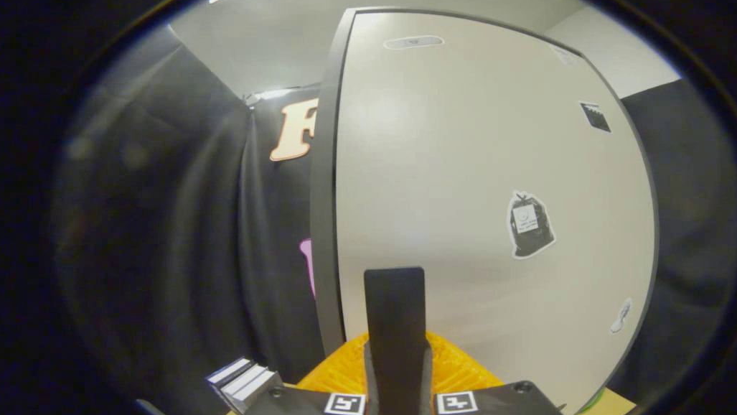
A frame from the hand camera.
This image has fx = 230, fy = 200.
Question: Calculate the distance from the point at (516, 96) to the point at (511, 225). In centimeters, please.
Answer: approximately 13.1 centimeters

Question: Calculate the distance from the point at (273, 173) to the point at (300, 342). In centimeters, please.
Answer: approximately 71.4 centimeters

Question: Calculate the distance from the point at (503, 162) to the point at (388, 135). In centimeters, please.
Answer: approximately 8.3 centimeters

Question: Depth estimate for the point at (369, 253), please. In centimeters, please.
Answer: approximately 14.5 centimeters

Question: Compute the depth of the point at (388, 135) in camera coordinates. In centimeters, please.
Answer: approximately 15.4 centimeters

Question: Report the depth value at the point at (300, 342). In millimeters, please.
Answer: approximately 683 millimeters

